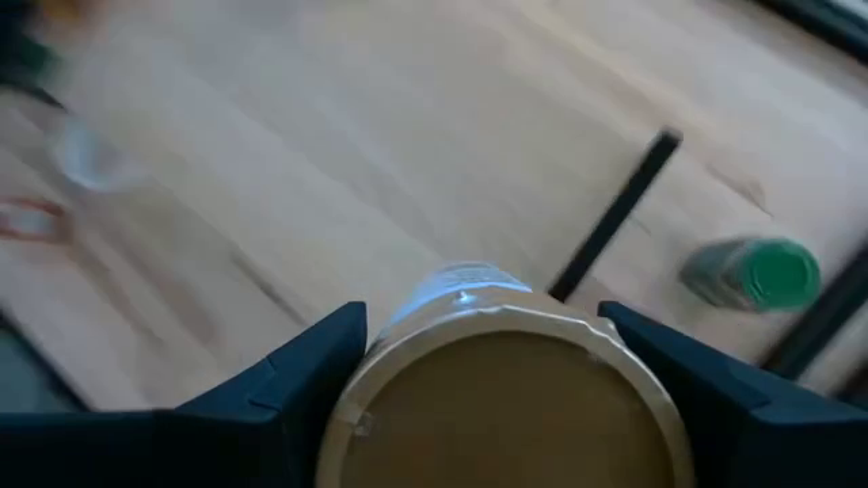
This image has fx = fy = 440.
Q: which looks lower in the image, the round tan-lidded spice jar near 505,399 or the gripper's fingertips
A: the round tan-lidded spice jar near 505,399
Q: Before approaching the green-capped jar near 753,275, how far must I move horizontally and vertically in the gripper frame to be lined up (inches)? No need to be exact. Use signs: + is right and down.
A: 7, 2
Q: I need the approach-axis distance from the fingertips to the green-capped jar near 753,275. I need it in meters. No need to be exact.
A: 0.15
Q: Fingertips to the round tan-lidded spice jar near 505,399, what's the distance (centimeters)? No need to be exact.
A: 4
